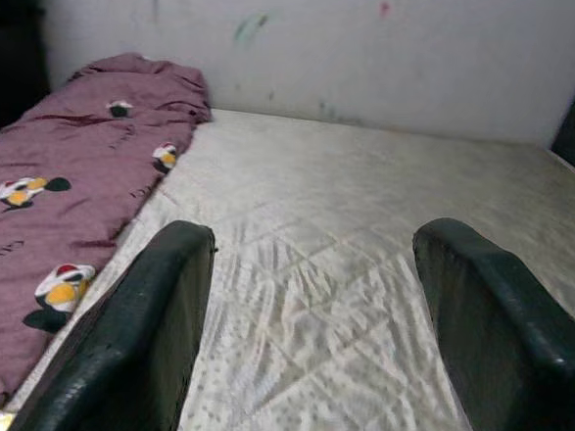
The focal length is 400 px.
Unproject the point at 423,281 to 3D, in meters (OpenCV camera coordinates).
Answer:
(0.035, 0.017, 0.103)

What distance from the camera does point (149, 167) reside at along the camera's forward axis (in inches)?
37.61

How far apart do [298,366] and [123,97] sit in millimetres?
992

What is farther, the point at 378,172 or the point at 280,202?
the point at 378,172

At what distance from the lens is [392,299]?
696 millimetres

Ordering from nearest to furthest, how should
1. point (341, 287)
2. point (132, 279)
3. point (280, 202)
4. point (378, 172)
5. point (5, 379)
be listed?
point (132, 279) → point (5, 379) → point (341, 287) → point (280, 202) → point (378, 172)

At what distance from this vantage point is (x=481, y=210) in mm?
1004

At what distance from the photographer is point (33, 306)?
1.886 feet

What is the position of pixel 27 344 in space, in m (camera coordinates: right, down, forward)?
(-0.339, 0.168, 0.523)

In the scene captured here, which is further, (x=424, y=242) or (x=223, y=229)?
(x=223, y=229)

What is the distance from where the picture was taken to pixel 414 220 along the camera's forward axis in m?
0.920

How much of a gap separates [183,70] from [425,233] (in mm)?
1374

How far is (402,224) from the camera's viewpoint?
35.51 inches

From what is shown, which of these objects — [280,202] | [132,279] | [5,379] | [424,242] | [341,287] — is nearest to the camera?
[132,279]

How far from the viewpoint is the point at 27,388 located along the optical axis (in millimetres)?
491

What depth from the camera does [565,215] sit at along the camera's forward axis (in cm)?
103.8

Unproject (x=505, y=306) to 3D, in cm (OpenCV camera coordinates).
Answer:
(3.6, 1.5, 6.5)

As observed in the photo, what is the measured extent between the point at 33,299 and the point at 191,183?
439 millimetres

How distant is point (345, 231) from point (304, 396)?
399 mm

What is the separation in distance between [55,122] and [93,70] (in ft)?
1.078

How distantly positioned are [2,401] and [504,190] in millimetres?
1176

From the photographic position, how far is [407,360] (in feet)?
1.933
